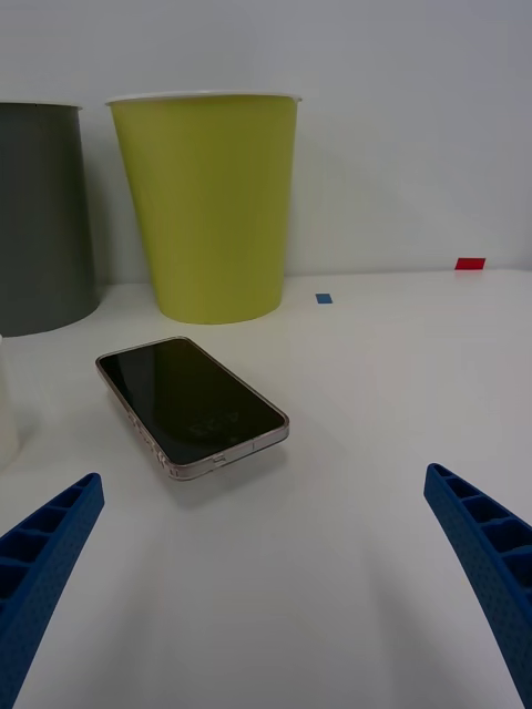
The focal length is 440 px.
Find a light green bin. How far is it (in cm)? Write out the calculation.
Pixel: (211, 197)
Opposite edges: (203, 92), (203, 322)
Size in pixels = 322 - 92 = 230 px
Real size ≈ 22.9 cm
Depth = focal length · real size / size in pixels = 440 · 22.9 / 230 = 43.8 cm
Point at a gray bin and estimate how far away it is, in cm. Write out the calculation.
Pixel: (47, 264)
Opposite edges: (48, 105), (48, 329)
Size in pixels = 329 - 105 = 224 px
Real size ≈ 22.9 cm
Depth = focal length · real size / size in pixels = 440 · 22.9 / 224 = 45.0 cm
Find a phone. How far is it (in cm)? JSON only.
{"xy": [187, 410], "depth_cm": 27.6}
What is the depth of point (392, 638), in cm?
18.6
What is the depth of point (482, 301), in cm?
54.8
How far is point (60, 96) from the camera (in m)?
0.526
